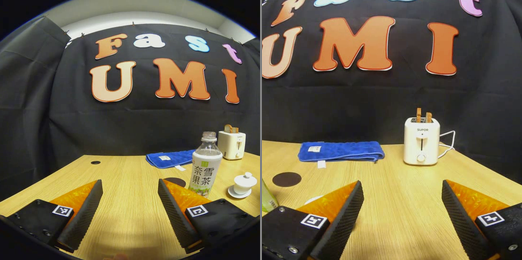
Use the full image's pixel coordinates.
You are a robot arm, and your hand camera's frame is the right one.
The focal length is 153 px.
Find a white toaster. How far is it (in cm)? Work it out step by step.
Pixel: (421, 141)
Opposite edges: (404, 140), (439, 141)
Size in pixels = sqrt((439 - 404)**2 + (141 - 140)**2) = 35 px
Actual size ~ 12.6 cm
Distance from the camera = focal length * actual size / size in pixels = 153 * 12.6 / 35 = 55.1 cm
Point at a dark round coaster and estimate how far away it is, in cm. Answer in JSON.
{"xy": [286, 178], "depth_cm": 34.3}
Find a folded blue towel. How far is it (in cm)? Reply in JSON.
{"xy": [340, 151], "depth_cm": 59.6}
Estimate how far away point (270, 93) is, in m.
0.60
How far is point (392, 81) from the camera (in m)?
0.71
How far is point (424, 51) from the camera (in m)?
0.69
